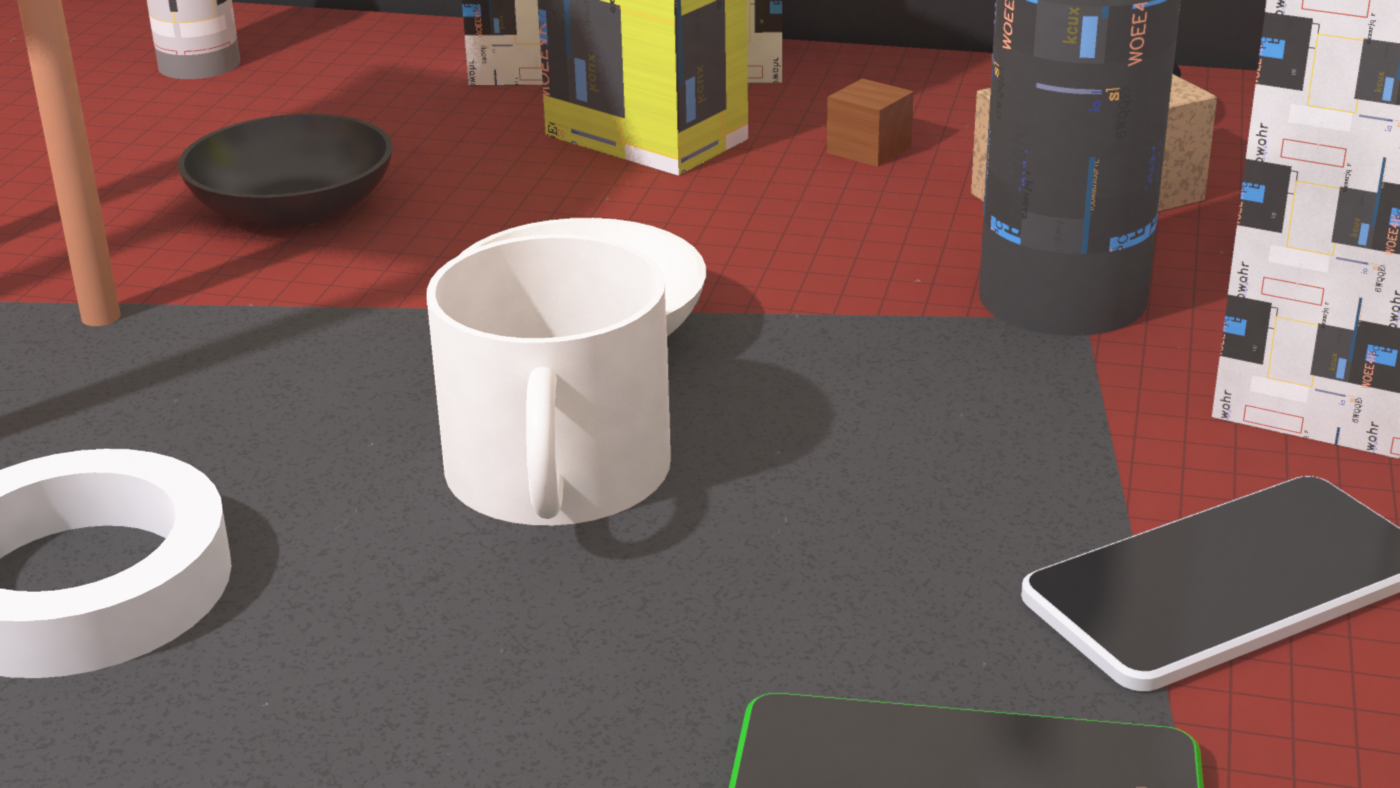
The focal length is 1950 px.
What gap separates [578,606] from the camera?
0.691 meters

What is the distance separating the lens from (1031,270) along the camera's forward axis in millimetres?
848

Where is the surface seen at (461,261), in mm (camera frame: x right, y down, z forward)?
(-92, -51, 756)

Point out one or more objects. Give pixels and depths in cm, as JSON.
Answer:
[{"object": "phone", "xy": [1219, 582], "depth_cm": 68.2}, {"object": "bowl", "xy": [286, 168], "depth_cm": 101.6}]

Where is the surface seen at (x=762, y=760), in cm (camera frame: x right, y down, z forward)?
(1.9, 11.4, 60.5)

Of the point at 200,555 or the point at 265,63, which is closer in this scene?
the point at 200,555

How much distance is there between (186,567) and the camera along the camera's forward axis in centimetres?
67.5

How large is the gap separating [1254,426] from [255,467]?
0.401m

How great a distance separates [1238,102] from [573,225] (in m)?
0.416

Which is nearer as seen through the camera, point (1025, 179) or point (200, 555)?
point (200, 555)

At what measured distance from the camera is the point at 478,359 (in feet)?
2.318

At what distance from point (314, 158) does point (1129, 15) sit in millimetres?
442

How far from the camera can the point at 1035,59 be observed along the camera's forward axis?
802mm

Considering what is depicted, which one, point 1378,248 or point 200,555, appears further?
point 1378,248

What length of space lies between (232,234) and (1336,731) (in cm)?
58.2

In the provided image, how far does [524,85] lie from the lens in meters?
1.132

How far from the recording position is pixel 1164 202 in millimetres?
964

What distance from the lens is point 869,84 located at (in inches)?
40.81
